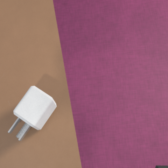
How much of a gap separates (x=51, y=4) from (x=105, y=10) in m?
0.93

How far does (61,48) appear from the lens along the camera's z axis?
1148mm

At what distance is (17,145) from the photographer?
0.863 feet

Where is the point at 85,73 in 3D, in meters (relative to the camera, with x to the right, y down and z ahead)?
(0.006, -0.044, 1.112)

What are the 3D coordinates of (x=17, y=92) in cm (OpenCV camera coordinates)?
(-7.2, 0.9, 27.9)

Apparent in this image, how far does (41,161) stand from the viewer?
0.26 meters

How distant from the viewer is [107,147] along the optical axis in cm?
102.6

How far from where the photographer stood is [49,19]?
302 millimetres

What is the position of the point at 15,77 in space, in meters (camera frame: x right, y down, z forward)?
(-0.075, -0.007, 0.283)

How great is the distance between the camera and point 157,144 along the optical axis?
3.359 ft

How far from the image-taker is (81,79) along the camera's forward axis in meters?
1.11

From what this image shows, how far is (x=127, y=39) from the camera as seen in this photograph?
3.770 feet

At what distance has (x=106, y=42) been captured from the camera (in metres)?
1.15
